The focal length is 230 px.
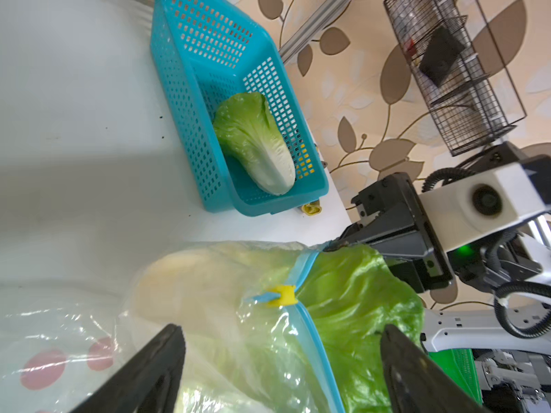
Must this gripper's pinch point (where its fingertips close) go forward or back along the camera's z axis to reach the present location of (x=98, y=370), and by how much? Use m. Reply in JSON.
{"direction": "forward", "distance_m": 0.123}

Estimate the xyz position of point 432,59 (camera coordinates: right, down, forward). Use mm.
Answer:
(345, -302, 491)

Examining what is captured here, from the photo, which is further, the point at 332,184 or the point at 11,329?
the point at 332,184

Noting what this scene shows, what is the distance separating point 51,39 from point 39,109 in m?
0.099

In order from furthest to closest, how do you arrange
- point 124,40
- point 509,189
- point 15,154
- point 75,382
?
point 124,40 → point 15,154 → point 75,382 → point 509,189

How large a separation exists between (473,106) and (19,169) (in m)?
0.798

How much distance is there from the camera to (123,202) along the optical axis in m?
0.282

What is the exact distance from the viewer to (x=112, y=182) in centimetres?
28.1

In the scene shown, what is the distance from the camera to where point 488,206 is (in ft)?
0.534

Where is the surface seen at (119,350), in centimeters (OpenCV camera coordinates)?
(-15.5, 13.4, 23.4)

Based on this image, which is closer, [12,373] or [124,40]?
[12,373]

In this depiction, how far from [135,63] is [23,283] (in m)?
0.307

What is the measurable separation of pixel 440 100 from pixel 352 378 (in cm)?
62.5

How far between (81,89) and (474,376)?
1.343 metres

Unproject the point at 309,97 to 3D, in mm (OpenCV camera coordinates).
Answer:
(119, -357, 798)

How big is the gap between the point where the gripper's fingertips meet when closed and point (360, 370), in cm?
6.2

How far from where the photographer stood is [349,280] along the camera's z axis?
0.141 metres

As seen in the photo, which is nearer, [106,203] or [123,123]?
[106,203]

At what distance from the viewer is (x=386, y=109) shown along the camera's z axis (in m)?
0.678

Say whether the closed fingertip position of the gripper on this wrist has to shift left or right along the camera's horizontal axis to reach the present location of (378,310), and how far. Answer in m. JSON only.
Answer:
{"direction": "right", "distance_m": 0.058}

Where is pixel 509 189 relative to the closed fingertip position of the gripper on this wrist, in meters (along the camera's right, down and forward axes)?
(0.154, -0.061, 0.053)

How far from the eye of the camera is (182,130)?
0.356 metres

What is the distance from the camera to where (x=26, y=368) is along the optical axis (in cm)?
19.0

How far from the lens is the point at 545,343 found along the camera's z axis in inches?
14.22

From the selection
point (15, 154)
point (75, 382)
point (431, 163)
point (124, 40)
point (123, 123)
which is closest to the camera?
point (75, 382)

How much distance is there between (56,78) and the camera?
0.276 meters

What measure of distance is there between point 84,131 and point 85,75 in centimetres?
8.0
